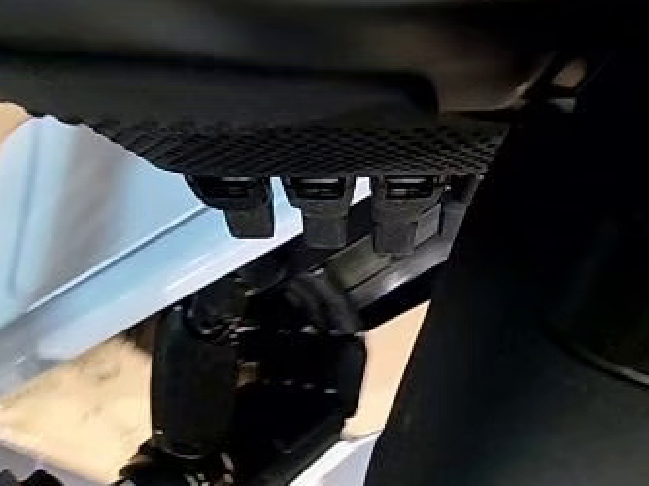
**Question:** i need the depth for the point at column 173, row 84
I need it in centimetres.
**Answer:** 6.6 centimetres

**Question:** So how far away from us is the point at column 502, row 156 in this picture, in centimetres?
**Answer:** 6.1 centimetres

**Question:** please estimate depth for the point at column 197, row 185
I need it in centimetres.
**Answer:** 12.4 centimetres

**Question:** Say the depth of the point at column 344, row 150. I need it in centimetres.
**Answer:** 8.4 centimetres

